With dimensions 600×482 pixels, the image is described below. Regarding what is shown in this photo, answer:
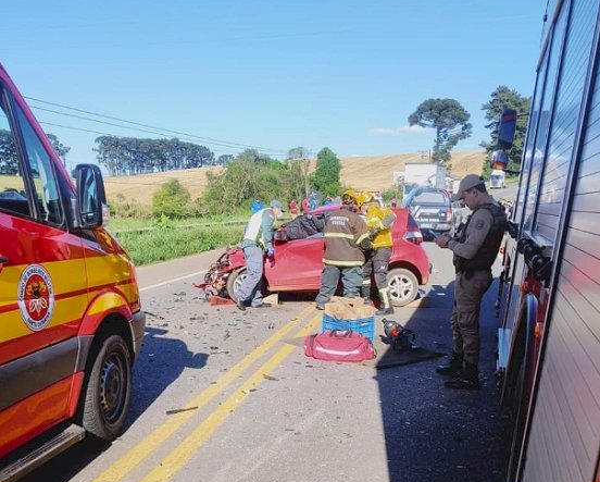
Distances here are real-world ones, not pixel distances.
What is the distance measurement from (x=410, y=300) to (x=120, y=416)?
5.66 m

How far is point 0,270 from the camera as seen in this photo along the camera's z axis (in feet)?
8.23

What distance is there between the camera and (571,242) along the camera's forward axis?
2.06 meters

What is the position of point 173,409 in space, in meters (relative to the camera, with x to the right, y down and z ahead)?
(-1.05, 1.40, 4.36)

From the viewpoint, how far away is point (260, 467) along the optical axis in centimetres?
343

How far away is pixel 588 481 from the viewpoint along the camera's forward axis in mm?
1310

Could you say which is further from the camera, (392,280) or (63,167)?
(392,280)

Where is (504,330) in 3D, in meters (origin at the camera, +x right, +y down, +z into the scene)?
(1.87, 0.81, 4.82)

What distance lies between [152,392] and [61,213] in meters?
2.18

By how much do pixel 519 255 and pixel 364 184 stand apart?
2975 inches

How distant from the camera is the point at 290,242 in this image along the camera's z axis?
8.53 m

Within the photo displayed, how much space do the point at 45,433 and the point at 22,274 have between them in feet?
3.41

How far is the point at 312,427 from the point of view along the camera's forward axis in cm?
406

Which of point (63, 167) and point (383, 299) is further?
point (383, 299)

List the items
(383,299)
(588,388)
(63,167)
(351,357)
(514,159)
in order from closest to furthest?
(588,388) < (63,167) < (351,357) < (383,299) < (514,159)

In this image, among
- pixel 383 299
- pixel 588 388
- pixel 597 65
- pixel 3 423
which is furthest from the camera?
pixel 383 299

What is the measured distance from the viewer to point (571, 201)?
2179 mm

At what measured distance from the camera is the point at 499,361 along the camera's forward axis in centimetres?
435

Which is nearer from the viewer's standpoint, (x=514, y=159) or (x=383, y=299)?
(x=383, y=299)

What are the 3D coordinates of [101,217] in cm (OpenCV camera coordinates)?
(-128, -16, 337)

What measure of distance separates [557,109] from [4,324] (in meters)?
3.53

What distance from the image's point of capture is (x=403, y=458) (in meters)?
3.59

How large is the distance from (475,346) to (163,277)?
318 inches
